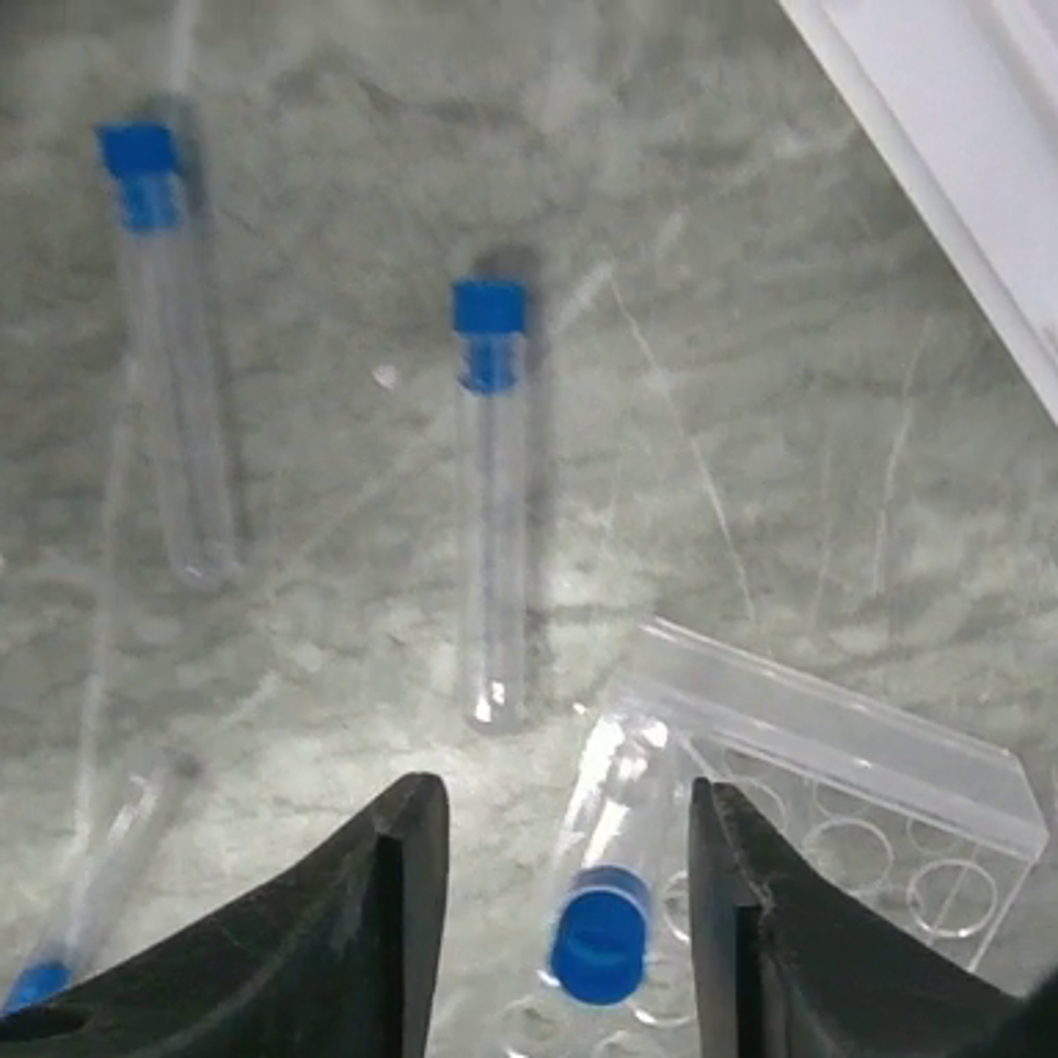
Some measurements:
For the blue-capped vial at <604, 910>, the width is 1.2 cm.
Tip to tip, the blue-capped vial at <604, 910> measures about 1.8 cm.
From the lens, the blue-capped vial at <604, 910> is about 15.5 cm away.
